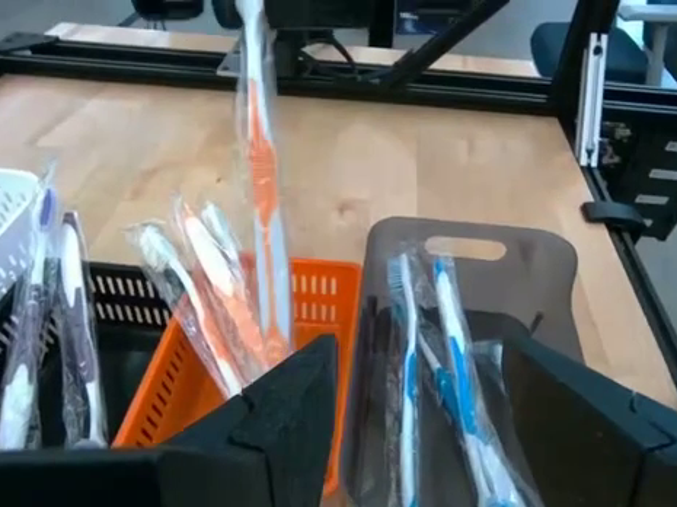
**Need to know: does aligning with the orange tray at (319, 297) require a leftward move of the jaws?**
yes

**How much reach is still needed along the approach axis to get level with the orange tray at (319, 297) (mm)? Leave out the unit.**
211

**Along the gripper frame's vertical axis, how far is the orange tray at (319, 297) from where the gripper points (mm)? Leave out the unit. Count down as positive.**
80

